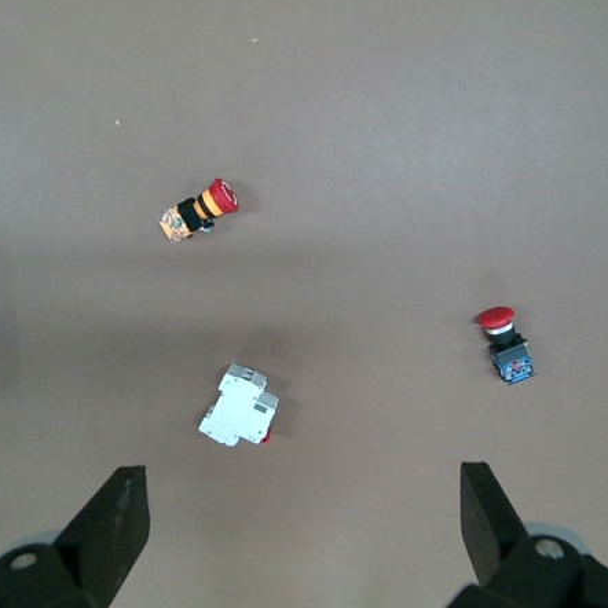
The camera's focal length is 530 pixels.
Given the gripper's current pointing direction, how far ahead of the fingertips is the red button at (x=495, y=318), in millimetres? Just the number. 386
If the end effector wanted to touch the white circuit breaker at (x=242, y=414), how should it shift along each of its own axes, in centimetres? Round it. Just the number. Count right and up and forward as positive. [-9, -13, 39]
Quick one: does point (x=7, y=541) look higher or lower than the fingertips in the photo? lower
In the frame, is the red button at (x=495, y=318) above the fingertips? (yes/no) yes
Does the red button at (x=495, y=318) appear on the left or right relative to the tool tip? right
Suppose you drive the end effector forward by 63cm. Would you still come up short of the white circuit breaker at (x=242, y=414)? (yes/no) no
